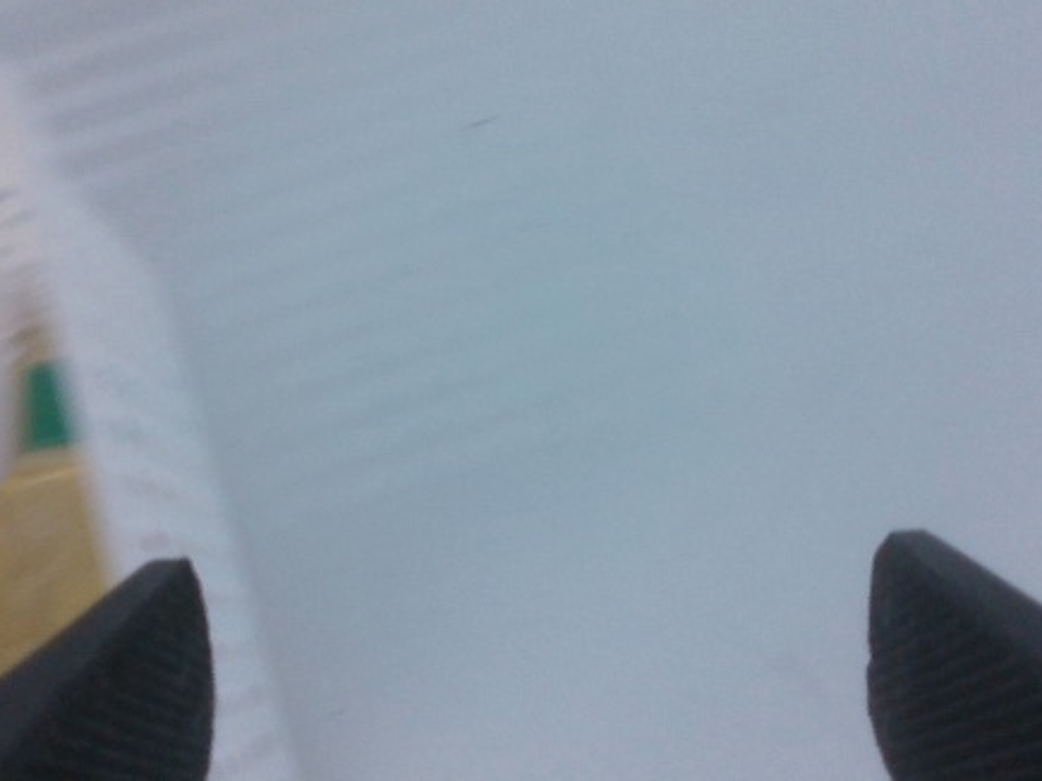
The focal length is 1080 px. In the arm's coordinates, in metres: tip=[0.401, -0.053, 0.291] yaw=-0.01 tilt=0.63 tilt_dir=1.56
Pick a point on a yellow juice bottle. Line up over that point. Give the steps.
Yellow juice bottle: pixel (22, 578)
Spot straight below the gripper: (539, 637)
Gap right in the picture ≈ -0.154 m
Gap up in the picture ≈ 0.020 m
Picture right, in the arm's axes = (cos(yaw), sin(yaw)) = (cos(-0.01), sin(-0.01)) = (1.000, -0.010)
Picture up, in the arm's axes = (-sin(yaw), cos(yaw)) = (0.010, 1.000)
Move = gap right × picture right + gap up × picture up = -0.154 × (1.000, -0.010) + 0.020 × (0.010, 1.000) = (-0.154, 0.022) m
New position = tip + move = (0.401, -0.053) + (-0.154, 0.022) = (0.247, -0.031) m
Length of the move = √((-0.154)² + 0.022²) = 0.156 m
Lined up to begin with (within 0.02 m)? 0.156 ≥ 0.02, so no
